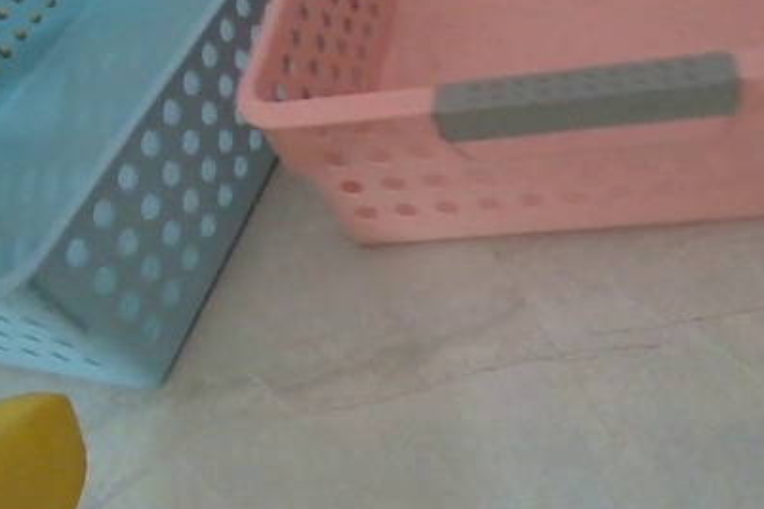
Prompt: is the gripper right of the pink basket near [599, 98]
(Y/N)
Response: N.

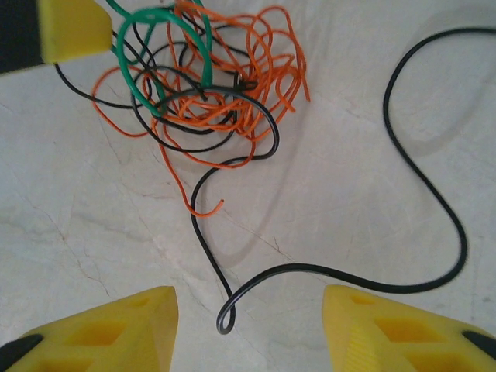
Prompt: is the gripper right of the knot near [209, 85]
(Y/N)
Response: Y.

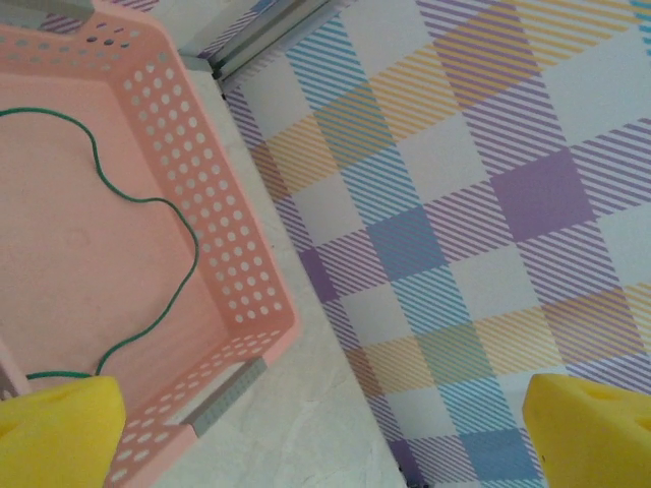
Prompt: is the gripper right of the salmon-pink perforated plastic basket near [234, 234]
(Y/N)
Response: Y.

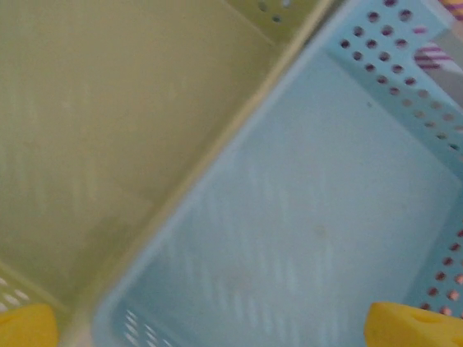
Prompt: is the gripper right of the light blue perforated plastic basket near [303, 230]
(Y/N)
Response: N.

